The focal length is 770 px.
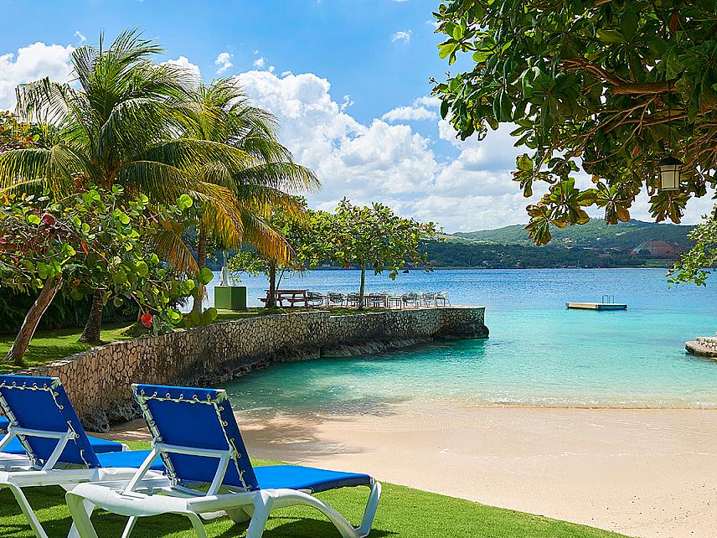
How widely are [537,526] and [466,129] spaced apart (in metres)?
2.74

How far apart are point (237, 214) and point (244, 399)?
4.62 metres

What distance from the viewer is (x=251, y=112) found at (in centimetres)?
2465

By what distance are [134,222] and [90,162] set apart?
754cm

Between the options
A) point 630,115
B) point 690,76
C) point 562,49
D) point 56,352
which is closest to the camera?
point 690,76

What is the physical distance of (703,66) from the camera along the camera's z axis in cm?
328

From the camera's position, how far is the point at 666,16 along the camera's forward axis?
422 centimetres

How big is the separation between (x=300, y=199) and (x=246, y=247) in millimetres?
3681

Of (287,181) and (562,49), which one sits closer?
(562,49)

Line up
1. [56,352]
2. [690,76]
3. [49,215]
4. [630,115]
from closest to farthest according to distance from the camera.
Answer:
[690,76] < [630,115] < [49,215] < [56,352]

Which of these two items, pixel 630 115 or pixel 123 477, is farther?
pixel 630 115

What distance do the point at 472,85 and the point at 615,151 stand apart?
1.50 metres

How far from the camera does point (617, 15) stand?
4.13 metres

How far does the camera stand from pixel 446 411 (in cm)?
1667

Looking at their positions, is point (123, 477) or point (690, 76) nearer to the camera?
point (690, 76)

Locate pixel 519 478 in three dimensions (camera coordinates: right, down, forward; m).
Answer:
(2.09, 2.72, 10.12)

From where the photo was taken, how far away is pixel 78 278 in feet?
23.1

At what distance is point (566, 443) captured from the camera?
1290 centimetres

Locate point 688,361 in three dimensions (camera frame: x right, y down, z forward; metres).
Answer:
(11.70, 3.29, 28.02)

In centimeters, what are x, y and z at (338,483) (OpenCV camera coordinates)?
(-11, 121, 437)

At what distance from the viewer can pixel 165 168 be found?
47.1ft

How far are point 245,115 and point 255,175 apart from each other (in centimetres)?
203

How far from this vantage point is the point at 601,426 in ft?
48.2
